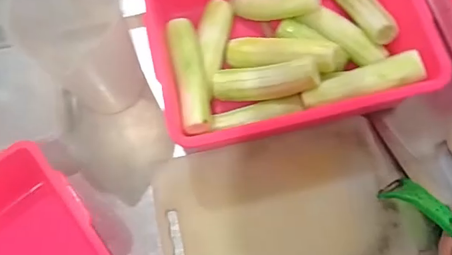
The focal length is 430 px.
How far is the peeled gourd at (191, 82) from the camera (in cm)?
64.4
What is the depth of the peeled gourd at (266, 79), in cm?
65.1
